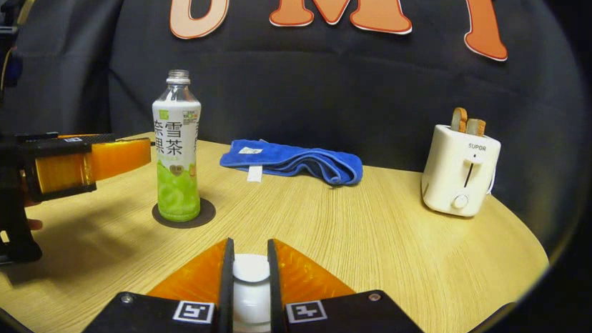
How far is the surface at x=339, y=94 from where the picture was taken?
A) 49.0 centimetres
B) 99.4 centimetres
A
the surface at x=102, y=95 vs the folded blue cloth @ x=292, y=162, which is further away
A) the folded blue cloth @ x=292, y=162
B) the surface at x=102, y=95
B
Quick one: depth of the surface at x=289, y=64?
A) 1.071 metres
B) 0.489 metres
B
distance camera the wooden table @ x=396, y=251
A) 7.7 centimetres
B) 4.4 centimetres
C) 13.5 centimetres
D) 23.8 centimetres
D
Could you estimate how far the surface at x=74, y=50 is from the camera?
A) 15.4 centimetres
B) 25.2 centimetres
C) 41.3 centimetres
C
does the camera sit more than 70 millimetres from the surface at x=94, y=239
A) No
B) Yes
B
